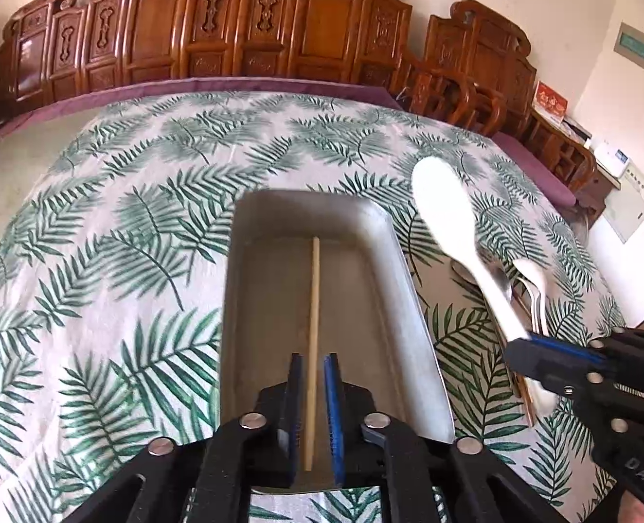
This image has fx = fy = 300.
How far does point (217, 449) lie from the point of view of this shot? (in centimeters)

6.2

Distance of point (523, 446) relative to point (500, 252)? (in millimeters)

239

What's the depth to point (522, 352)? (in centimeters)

11.3

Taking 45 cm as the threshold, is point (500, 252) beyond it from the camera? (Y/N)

N

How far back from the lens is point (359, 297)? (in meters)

0.243

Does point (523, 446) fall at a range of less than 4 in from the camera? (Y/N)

N

